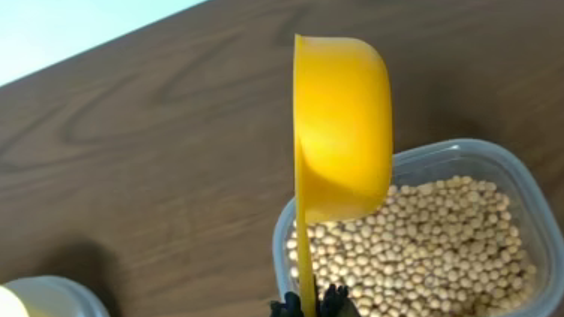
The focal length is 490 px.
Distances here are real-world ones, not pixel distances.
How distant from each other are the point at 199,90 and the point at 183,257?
0.167 m

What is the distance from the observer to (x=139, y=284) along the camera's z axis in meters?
0.399

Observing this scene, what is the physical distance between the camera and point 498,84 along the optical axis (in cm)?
38.6

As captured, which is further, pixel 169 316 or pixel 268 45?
pixel 268 45

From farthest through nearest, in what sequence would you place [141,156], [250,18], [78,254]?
[250,18], [141,156], [78,254]

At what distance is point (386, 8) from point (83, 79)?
32.7 cm

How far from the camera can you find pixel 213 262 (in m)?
0.389

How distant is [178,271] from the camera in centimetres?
39.4

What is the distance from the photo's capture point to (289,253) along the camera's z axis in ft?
0.977

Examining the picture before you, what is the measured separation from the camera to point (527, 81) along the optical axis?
0.381 m

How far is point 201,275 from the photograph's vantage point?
0.387 m

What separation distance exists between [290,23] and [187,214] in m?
0.213

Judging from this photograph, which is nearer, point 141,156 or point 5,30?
point 141,156

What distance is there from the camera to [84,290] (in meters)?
0.389

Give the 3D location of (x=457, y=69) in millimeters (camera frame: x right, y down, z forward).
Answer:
(147, -75, 404)

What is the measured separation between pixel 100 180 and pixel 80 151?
47 mm

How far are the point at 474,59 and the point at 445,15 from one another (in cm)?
5.6

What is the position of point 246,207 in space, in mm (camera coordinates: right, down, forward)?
(-29, 40, 403)

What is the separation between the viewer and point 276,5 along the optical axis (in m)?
0.501

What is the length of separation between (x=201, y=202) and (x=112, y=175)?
10.1 cm

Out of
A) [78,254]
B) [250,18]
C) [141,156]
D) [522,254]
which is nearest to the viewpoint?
[522,254]

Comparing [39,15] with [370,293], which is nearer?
[370,293]

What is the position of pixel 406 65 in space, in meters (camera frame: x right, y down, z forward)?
(0.109, -0.081, 0.421)
